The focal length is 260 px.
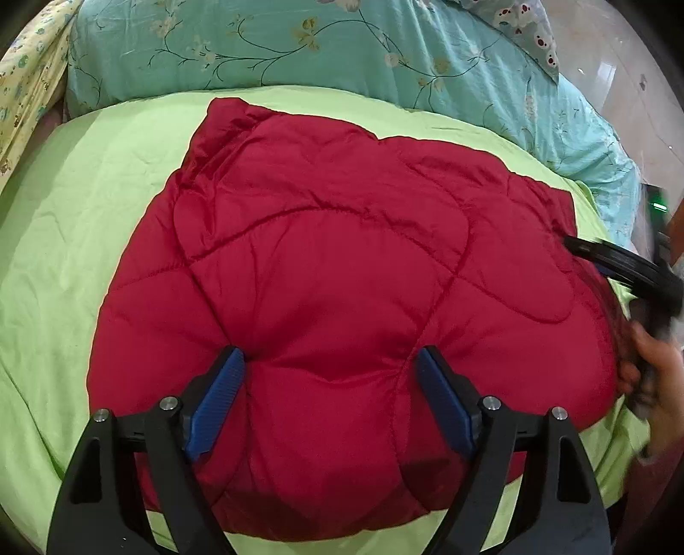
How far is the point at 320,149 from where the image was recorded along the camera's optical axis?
0.522 feet

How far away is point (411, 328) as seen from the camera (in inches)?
4.42

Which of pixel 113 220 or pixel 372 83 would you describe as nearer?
pixel 113 220

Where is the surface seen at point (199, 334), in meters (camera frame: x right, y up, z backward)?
(-0.058, -0.025, -0.106)

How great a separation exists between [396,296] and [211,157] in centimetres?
14.4

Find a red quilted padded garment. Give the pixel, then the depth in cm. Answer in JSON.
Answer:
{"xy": [334, 273], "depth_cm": 11.6}

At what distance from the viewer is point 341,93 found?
38.9cm

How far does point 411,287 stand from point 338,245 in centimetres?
4.0

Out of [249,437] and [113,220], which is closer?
[249,437]

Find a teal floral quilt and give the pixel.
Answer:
(325, 47)

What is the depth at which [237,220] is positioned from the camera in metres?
0.127

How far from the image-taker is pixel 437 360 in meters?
0.094

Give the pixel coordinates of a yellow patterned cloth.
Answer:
(26, 81)

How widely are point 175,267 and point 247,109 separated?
0.421 ft

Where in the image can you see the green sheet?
(86,205)

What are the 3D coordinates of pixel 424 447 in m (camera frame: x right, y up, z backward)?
(0.040, -0.070, -0.089)

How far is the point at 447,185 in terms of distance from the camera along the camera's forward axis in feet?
0.579

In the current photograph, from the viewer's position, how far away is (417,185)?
162 mm

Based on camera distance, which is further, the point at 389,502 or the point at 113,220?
the point at 113,220

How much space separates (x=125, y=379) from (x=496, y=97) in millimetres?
721

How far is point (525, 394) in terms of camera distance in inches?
3.82
